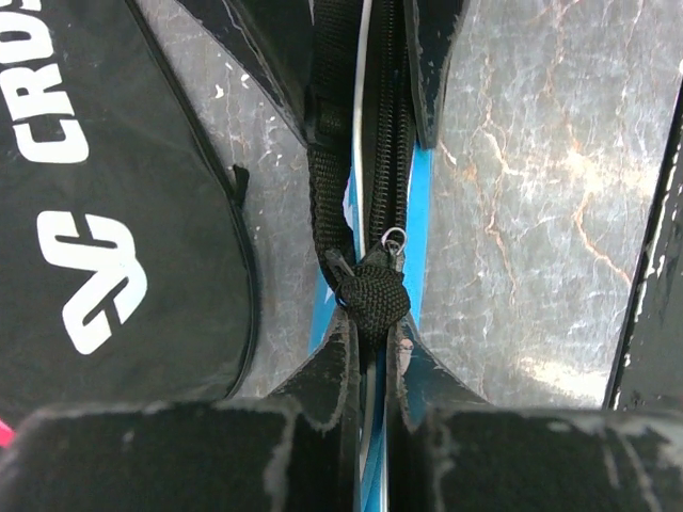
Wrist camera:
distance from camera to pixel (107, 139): 14.7 inches.
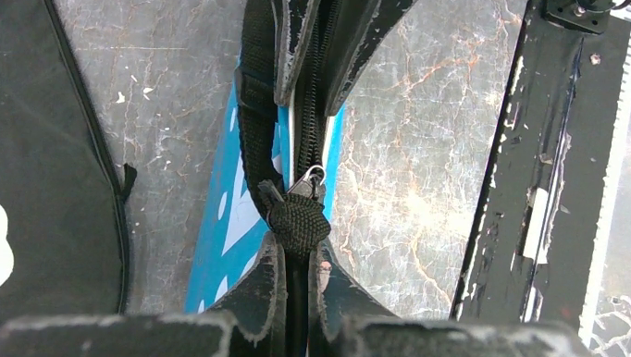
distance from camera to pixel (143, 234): 13.5 inches.
